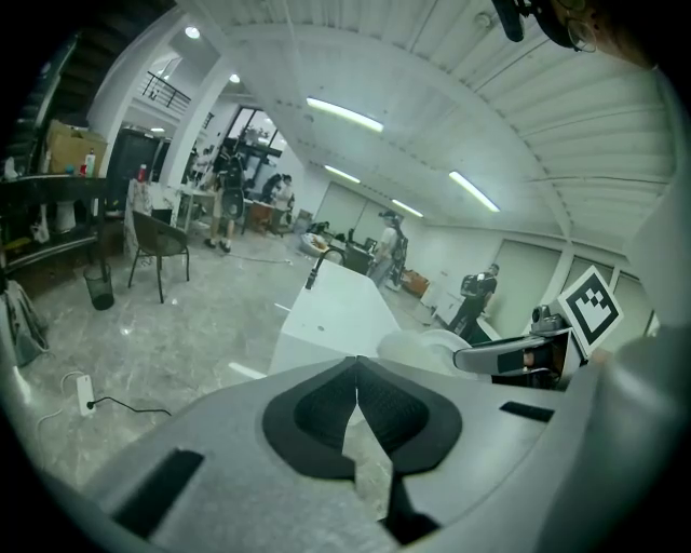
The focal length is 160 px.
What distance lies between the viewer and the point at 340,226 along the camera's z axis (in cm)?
569.1

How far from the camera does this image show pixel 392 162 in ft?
10.64

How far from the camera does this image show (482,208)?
9.876 feet

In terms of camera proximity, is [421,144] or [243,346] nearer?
[243,346]

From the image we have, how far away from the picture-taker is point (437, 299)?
416.2 centimetres

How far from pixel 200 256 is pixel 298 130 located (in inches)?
150.62

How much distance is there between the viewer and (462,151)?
1.80 meters

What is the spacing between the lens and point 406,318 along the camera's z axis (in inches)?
120.95

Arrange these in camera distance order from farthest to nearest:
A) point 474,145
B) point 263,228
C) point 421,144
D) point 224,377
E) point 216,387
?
point 263,228
point 421,144
point 474,145
point 224,377
point 216,387

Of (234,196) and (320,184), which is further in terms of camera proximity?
(320,184)

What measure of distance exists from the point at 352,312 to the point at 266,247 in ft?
9.37

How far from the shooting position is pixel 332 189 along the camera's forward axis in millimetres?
5453

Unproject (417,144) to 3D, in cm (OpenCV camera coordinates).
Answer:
(114.5, -226.0, 221.5)

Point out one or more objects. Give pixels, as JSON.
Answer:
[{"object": "people", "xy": [475, 298]}]

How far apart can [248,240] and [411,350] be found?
374.3cm

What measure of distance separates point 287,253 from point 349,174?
3.31m

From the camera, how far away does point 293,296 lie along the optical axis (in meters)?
1.98

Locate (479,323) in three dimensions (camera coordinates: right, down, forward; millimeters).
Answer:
(2363, 853, 2456)
